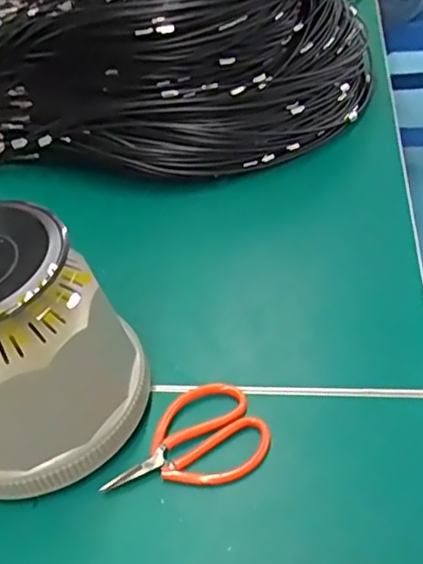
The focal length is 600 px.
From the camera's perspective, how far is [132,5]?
2.038ft

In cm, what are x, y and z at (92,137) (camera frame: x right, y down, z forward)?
(-12.5, -15.2, 65.7)

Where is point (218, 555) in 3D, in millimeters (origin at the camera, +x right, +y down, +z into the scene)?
(4, 167, 356)

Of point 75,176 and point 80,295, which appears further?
point 75,176

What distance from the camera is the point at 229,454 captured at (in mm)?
402

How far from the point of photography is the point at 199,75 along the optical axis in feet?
2.115

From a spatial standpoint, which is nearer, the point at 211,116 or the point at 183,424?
the point at 183,424

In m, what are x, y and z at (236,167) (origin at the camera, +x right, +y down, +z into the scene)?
(0.027, -0.120, 0.653)

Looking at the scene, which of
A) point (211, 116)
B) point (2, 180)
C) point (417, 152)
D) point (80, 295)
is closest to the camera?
point (80, 295)

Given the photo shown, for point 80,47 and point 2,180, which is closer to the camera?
point 80,47

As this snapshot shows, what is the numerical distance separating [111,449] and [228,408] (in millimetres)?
87

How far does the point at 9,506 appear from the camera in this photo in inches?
15.54

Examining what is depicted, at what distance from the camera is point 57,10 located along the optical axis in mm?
671

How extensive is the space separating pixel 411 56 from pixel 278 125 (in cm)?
140.0

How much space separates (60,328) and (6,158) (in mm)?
417

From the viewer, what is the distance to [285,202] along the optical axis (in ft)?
2.393

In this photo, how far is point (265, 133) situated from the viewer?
2.082 ft

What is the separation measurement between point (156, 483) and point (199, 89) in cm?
40.9

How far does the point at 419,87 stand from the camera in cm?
198.3

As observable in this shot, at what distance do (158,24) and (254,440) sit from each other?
1.369ft

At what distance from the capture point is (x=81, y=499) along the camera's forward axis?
39.2 cm

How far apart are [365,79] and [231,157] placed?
24.6 cm

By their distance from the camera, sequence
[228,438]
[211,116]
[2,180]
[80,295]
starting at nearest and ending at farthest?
[80,295] < [228,438] < [211,116] < [2,180]
